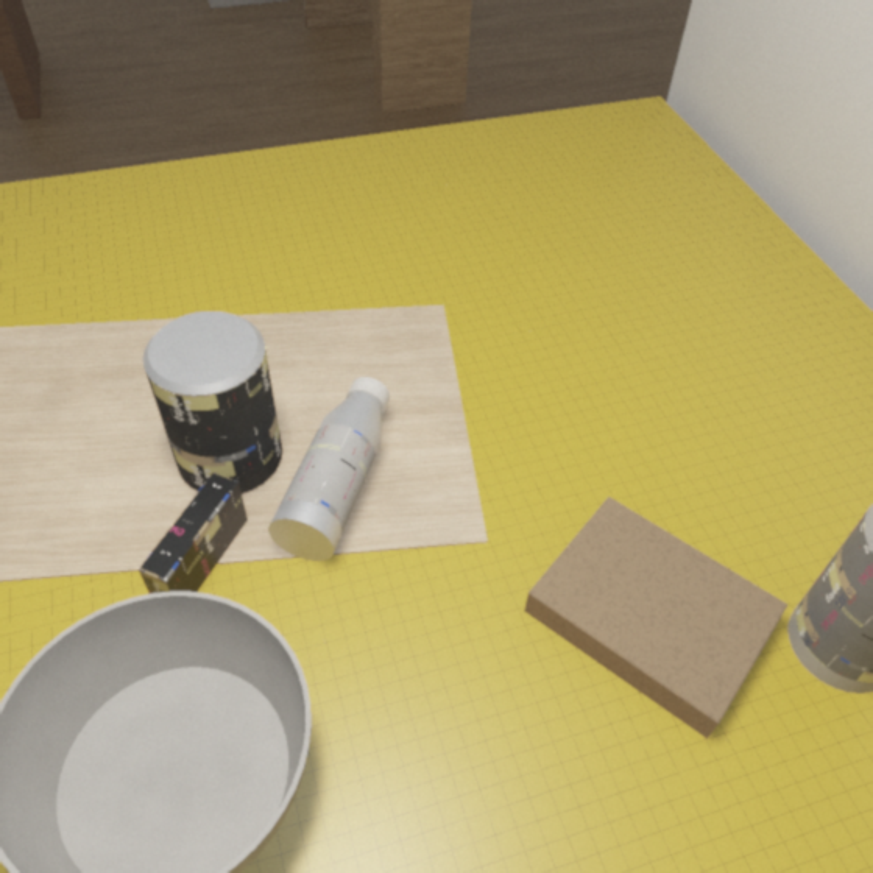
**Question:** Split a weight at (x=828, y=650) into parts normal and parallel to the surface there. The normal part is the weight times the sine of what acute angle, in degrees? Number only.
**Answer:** 0

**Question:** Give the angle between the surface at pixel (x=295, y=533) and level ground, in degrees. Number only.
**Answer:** 90

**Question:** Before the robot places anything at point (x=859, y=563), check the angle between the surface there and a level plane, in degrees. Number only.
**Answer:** 90

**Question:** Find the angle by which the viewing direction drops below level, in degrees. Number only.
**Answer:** 49

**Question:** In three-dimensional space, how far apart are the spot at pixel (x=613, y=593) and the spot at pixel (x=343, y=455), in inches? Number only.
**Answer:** 8

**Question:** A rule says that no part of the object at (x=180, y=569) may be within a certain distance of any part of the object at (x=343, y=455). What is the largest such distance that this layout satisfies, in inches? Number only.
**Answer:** 1

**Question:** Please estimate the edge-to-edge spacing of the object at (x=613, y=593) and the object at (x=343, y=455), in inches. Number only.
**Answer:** 5

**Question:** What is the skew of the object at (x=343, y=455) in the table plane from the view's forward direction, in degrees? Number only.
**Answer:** 14

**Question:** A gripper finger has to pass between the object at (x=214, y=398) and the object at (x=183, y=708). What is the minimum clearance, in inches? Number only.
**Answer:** 4

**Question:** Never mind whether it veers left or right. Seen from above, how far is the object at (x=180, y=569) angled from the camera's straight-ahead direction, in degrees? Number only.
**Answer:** 21

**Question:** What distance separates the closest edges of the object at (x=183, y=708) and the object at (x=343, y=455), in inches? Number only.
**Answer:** 3

